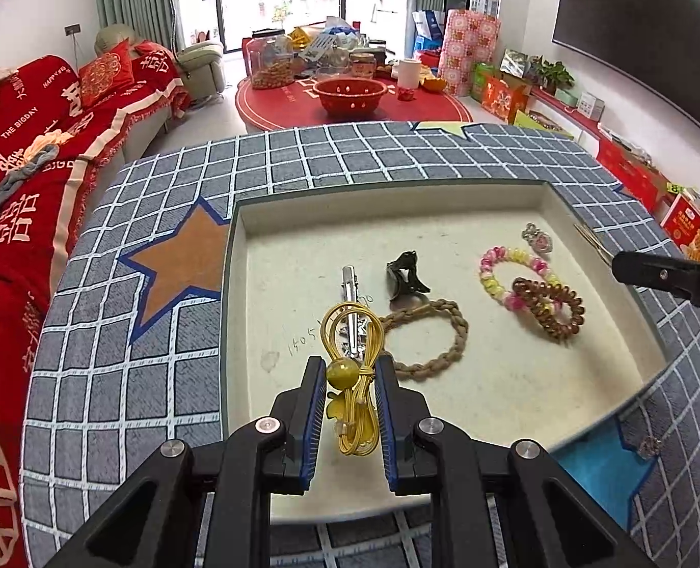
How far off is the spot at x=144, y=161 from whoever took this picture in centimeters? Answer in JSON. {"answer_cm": 34.5}
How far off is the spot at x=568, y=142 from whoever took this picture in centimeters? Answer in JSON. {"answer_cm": 42.1}
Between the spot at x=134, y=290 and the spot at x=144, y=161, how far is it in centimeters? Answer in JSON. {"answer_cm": 24.5}
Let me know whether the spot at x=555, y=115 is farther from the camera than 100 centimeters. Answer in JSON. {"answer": true}
